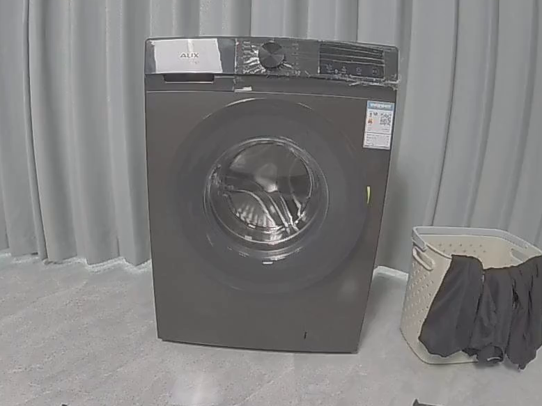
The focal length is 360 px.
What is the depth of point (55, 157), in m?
1.431
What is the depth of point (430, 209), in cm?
137.8
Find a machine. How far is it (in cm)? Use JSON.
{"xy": [267, 138], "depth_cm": 83.7}
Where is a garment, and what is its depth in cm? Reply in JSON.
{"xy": [481, 313], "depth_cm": 83.5}
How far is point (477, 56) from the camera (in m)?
1.190
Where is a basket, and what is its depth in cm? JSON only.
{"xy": [430, 264], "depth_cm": 92.9}
